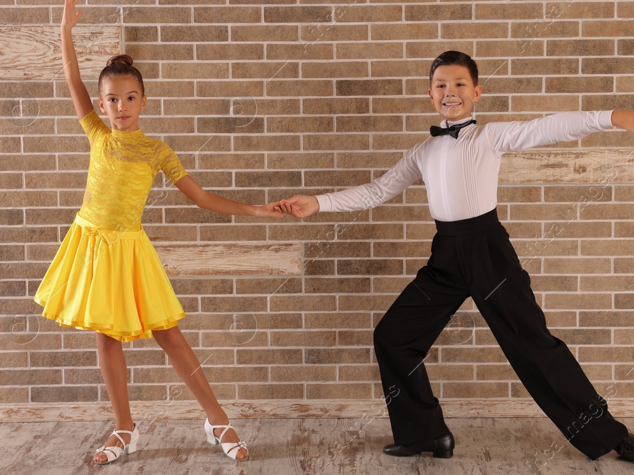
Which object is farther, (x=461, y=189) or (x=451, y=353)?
(x=451, y=353)

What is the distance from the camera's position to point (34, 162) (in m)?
3.32

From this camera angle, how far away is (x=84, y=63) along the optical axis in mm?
3224

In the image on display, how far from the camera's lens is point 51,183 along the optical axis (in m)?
3.32

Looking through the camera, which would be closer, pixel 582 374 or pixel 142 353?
pixel 582 374

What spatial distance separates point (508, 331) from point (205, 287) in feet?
5.04

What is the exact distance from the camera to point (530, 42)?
122 inches

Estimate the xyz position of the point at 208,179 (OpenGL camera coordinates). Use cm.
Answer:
(-55, 30, -327)

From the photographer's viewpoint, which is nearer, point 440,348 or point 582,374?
point 582,374

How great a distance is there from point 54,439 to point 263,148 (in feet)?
5.76

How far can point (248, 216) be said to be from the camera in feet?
10.7

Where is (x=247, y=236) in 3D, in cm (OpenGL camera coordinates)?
(-35, 1, -330)

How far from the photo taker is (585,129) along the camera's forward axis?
2.54 meters

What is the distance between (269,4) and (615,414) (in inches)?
108

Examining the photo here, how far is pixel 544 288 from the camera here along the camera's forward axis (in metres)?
3.23

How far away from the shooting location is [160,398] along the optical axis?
3.42 metres

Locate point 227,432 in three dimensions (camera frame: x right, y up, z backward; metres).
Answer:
(-0.41, -0.89, -2.97)

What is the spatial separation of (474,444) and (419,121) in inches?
62.6

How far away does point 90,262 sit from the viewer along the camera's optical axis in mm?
2790

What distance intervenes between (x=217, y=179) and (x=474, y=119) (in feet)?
4.33

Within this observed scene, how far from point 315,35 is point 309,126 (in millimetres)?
453
